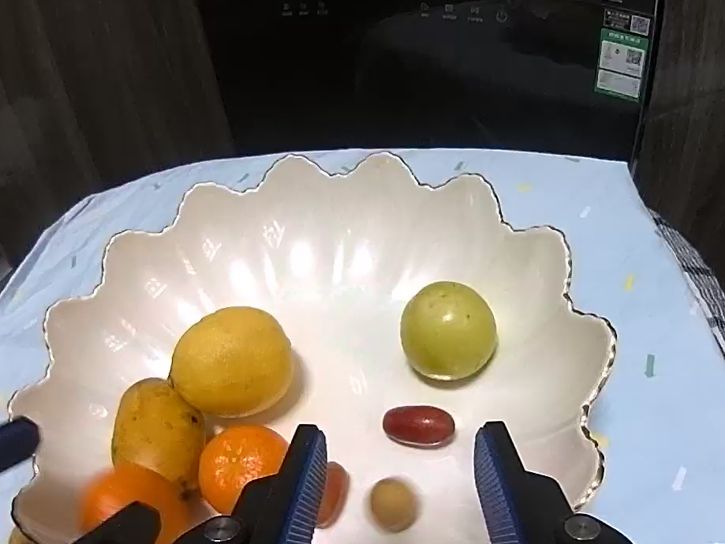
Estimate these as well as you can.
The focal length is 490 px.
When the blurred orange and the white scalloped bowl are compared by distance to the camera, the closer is the blurred orange.
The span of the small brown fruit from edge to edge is 2.2 cm.
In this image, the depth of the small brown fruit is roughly 19.5 cm.
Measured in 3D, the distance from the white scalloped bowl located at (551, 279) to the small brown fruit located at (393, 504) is 12.5 cm.
